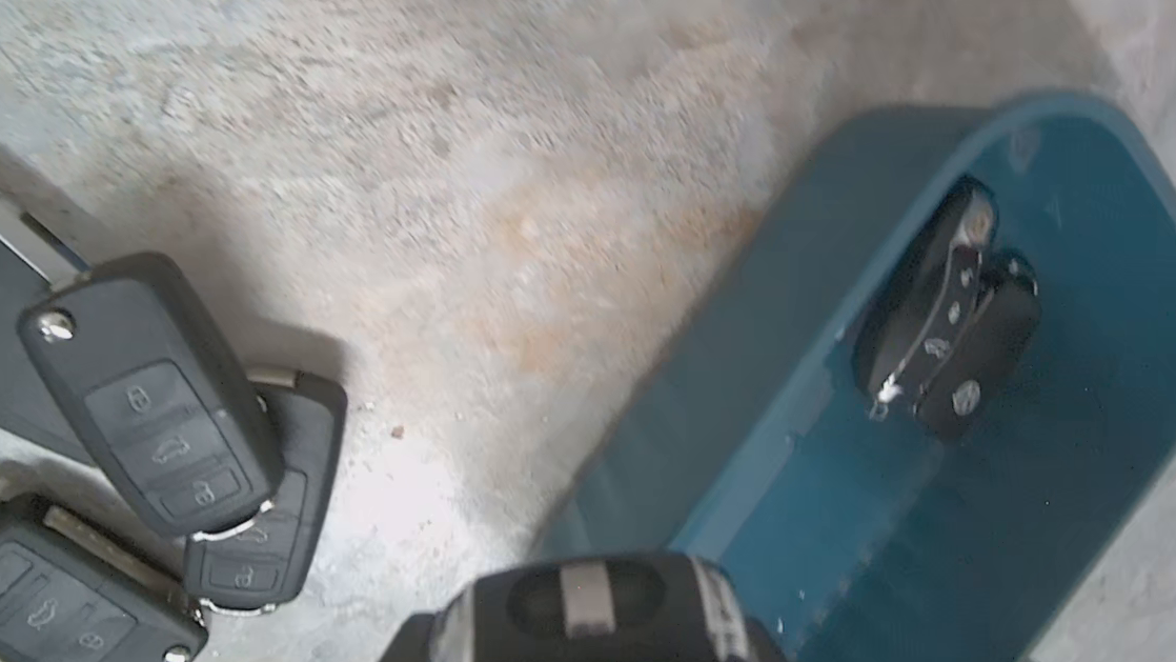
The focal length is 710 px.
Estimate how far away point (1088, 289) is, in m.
0.253
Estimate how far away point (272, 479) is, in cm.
16.9
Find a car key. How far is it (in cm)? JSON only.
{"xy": [124, 344], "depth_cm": 15.0}
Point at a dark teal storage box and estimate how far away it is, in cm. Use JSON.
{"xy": [910, 555], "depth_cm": 28.2}
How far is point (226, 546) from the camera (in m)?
0.183
